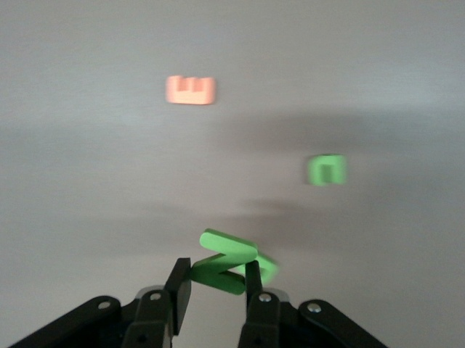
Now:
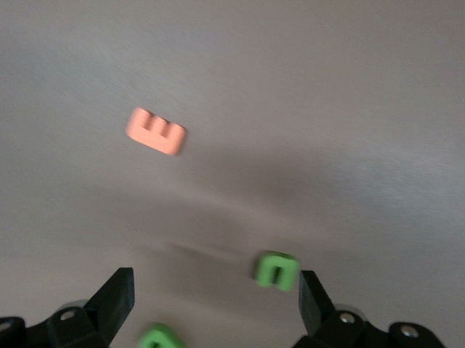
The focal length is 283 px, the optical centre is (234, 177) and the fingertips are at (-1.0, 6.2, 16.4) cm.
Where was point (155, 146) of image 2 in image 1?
[194, 101]
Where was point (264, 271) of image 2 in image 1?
[316, 172]
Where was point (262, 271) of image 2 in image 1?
[313, 174]
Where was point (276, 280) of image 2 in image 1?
[329, 178]
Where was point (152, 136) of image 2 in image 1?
[188, 95]
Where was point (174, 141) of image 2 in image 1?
[208, 92]
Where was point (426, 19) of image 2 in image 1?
out of view
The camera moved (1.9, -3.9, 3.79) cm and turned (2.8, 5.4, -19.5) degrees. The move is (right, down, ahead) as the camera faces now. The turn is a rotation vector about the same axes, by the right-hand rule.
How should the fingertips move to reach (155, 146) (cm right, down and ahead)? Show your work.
Match in image 1: (194, 101)
Lens distortion: small
With the camera's turn undone = (194, 101) rotated by (-2.8, -5.4, 19.5) degrees = (193, 101)
Disparity in y = 101 - 146 = -45 px
Pixels from centre = 101 - 177 = -76 px
Depth = (focal length * move down - pixels from centre * move ahead) / disparity = (283 * (-3.9) - (-76) * 3.79) / (-45) = (-1103.7 - (-288.04)) / (-45) = -815.66 / (-45) = 18.1 cm
Right of the camera = (x - centre x) * depth / focal length = (155 - 234) * 18.1 / 283 = -5.1 cm
Down from the camera = (y - centre y) * depth / focal length = (146 - 177) * 18.1 / 283 = -2.0 cm
Offset = (right, down, depth) - fingertips = (-5.1, -2.0, 18.1) - (-1.0, 6.2, 16.4) = (-4.1, -8.2, 1.7) cm
Would the fingertips close on that exact spot? no
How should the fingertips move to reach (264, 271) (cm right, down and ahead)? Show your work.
Match in image 1: (316, 172)
Lens distortion: small
With the camera's turn undone = (316, 172) rotated by (-2.8, -5.4, 19.5) degrees = (283, 208)
Disparity in y = 208 - 271 = -63 px
Pixels from centre = 208 - 177 = 31 px
Depth = (focal length * move down - pixels from centre * move ahead) / disparity = (283 * (-3.9) - 31 * 3.79) / (-63) = (-1103.7 - 117.49) / (-63) = -1221.19 / (-63) = 19.4 cm
Right of the camera = (x - centre x) * depth / focal length = (264 - 234) * 19.4 / 283 = 2.1 cm
Down from the camera = (y - centre y) * depth / focal length = (271 - 177) * 19.4 / 283 = 6.4 cm
Offset = (right, down, depth) - fingertips = (2.1, 6.4, 19.4) - (-1.0, 6.2, 16.4) = (3.1, 0.2, 3.0) cm
Would the fingertips close on that exact spot? no
